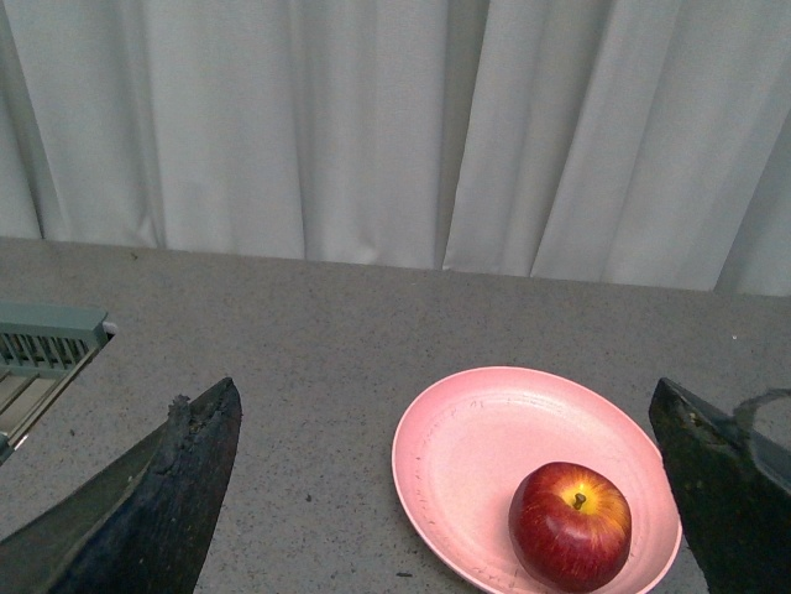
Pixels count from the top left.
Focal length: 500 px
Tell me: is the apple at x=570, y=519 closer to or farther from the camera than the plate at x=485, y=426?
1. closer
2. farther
1. closer
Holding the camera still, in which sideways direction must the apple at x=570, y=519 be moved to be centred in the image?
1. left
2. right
1. left
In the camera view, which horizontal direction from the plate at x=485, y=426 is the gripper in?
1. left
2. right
1. left
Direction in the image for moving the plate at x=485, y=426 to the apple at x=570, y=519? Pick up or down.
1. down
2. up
1. down
